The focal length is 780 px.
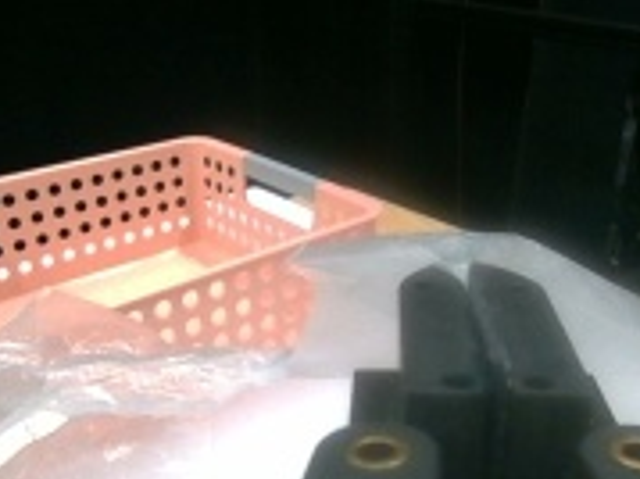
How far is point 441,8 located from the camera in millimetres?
1394

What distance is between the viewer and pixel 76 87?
4.218ft

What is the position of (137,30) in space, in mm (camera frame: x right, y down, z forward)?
(-291, -337, 1338)

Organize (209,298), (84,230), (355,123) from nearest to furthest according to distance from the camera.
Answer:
(209,298) < (84,230) < (355,123)

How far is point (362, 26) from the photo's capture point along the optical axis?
1.511 metres

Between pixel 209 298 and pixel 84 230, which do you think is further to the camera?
pixel 84 230

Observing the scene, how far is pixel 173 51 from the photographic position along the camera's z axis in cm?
139.4

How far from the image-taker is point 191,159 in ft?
1.948

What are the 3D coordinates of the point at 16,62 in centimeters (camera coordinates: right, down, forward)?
(-43.6, -25.4, 120.7)

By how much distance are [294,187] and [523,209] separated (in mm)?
1093

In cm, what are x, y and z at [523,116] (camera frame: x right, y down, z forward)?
(37.9, -22.7, 143.0)

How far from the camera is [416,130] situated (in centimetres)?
157.3

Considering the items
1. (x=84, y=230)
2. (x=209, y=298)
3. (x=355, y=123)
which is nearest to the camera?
(x=209, y=298)

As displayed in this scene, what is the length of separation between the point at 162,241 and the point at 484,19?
903mm

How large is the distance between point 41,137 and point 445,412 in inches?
50.21

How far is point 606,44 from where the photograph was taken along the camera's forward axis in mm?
1149

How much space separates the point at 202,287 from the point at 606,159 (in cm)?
142.5

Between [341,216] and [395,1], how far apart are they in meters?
1.085

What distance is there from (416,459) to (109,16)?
1320 mm

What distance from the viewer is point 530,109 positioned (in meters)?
1.435

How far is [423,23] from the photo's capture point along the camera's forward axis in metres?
1.493
